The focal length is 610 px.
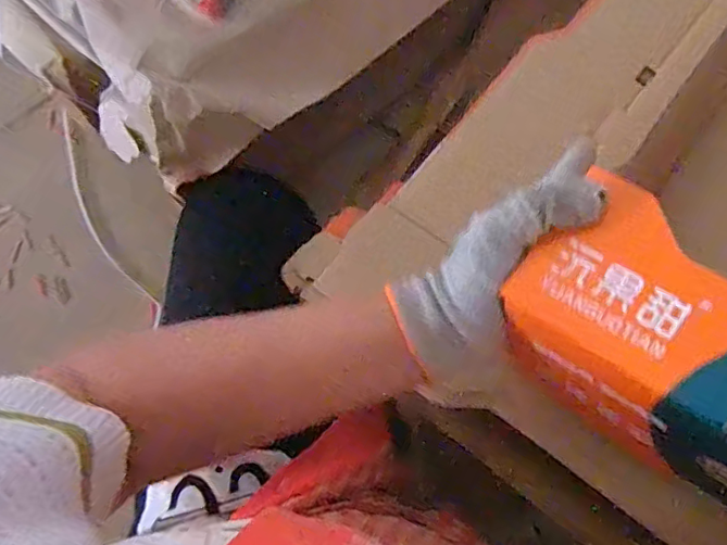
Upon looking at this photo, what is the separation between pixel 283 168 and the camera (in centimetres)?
49.9

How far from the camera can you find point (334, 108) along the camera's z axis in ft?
1.64

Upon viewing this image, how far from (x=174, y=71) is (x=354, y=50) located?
13.6cm

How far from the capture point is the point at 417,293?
0.31 metres

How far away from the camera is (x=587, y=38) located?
50.6cm

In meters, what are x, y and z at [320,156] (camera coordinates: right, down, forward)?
(-0.031, -0.094, 0.509)

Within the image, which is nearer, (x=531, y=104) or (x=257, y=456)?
(x=257, y=456)

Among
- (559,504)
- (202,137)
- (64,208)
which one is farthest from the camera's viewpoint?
(64,208)

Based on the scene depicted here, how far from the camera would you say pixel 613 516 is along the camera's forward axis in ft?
1.28

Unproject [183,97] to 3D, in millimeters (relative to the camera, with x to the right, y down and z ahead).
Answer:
(-123, -123, 454)

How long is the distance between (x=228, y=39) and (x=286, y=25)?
4.5cm

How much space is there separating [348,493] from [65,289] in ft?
2.12

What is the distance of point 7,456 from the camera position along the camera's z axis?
22.4 cm

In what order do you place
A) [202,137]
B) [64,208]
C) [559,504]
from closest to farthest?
[559,504] → [202,137] → [64,208]

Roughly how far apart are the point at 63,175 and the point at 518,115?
0.78 m

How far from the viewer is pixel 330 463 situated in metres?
0.42

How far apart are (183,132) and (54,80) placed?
1.228 feet

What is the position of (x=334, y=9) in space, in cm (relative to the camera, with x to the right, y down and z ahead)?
(-1.9, -20.5, 48.8)

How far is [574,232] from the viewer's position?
0.945ft

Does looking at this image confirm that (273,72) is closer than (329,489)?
No

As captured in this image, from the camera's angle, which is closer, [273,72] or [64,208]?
[273,72]

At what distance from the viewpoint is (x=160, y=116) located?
18.38 inches

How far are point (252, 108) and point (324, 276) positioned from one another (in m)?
0.14
